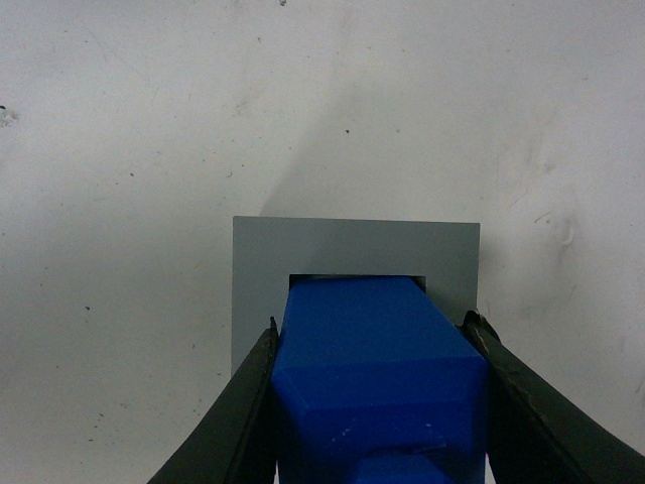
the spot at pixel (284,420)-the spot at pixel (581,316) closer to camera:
the spot at pixel (284,420)
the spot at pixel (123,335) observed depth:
206 mm
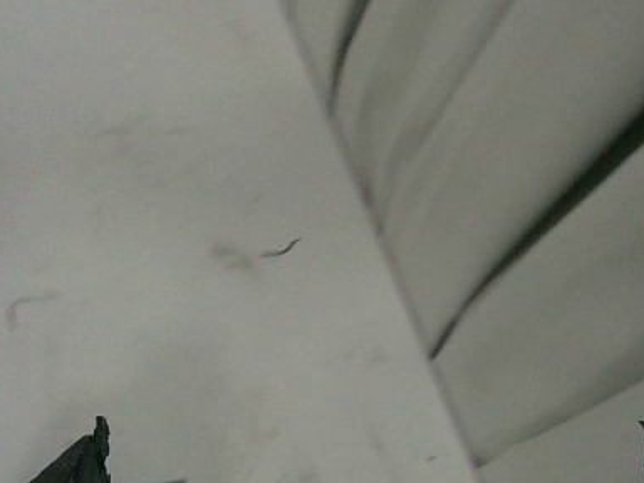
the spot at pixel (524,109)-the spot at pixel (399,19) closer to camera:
the spot at pixel (524,109)
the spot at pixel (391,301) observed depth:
510 mm
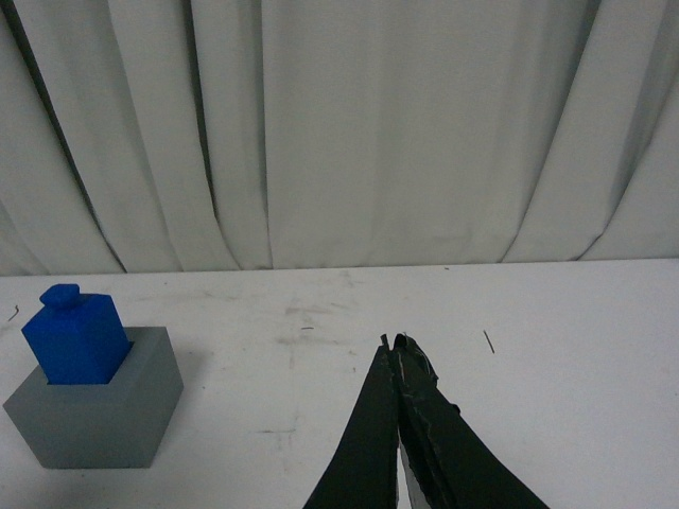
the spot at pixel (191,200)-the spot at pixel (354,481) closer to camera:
the spot at pixel (354,481)
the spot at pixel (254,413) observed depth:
398 mm
